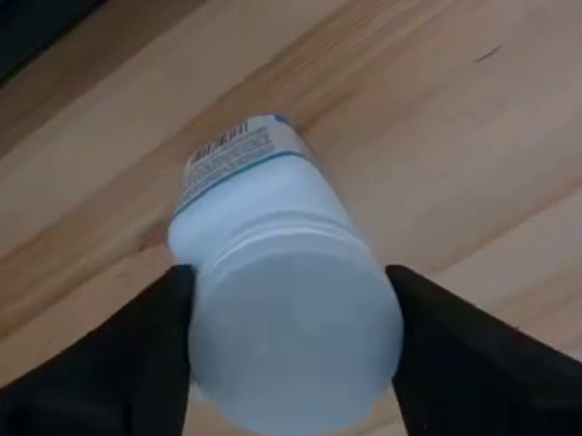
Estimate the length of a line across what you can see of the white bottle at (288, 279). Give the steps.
Real size: about 3.5 cm
Edges: (189, 341), (360, 235)
Size in pixels = sqrt((360 - 189)^2 + (341 - 235)^2) = 201 px
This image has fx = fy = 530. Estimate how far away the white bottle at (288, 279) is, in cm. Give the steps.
Distance from the camera = focal length * real size / size in pixels = 530 * 3.5 / 201 = 9.2 cm
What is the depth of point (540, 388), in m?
0.06
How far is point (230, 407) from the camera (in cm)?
9.4
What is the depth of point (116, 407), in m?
0.06
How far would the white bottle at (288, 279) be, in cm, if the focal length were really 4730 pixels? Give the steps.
Distance from the camera = focal length * real size / size in pixels = 4730 * 3.5 / 201 = 82.4 cm
